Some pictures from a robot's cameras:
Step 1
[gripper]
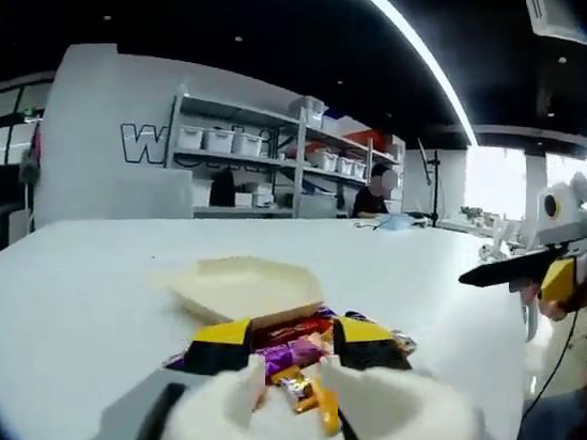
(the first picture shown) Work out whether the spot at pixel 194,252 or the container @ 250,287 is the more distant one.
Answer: the spot at pixel 194,252
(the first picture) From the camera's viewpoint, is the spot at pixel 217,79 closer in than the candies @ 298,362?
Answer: no
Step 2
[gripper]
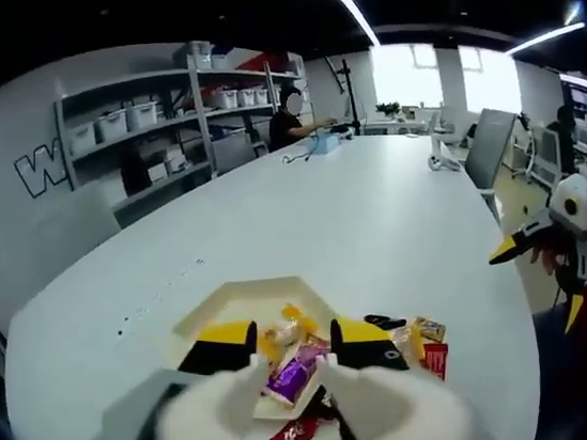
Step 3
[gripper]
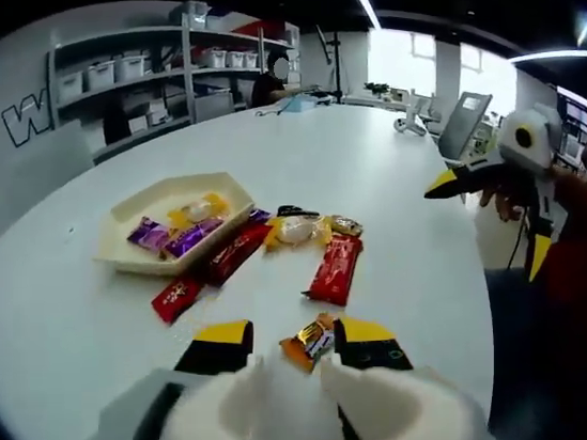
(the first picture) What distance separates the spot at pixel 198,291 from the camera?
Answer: 0.296 m
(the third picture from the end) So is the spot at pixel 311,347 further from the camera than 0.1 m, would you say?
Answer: yes
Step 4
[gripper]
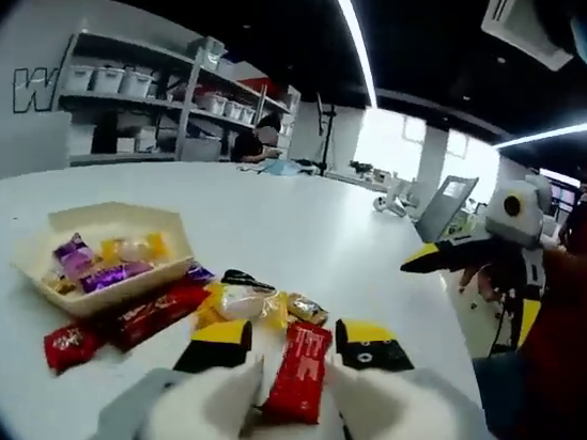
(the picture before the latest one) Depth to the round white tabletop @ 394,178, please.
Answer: 0.368 m
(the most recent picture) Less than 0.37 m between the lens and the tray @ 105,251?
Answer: yes
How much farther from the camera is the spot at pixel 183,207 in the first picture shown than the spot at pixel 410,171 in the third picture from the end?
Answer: 0.305 m
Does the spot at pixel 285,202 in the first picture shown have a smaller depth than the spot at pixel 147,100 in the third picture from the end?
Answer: no
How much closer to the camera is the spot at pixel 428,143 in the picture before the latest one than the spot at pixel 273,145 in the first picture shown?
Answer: 2.451 m
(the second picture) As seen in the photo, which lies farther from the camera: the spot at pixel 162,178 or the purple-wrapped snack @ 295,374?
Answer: the spot at pixel 162,178
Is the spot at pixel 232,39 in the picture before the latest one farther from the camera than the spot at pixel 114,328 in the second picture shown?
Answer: yes
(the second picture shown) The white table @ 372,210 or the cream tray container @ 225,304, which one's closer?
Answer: the cream tray container
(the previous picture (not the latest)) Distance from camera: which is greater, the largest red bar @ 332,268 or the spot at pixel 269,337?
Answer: the largest red bar @ 332,268
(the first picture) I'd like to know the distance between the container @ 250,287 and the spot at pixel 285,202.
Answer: 2.934 m
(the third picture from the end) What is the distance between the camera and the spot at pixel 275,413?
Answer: 0.154 m
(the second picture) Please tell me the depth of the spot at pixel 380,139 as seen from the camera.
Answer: 1.430 m
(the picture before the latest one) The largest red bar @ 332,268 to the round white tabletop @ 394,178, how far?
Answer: 0.262 m
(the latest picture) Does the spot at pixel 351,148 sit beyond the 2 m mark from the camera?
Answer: yes
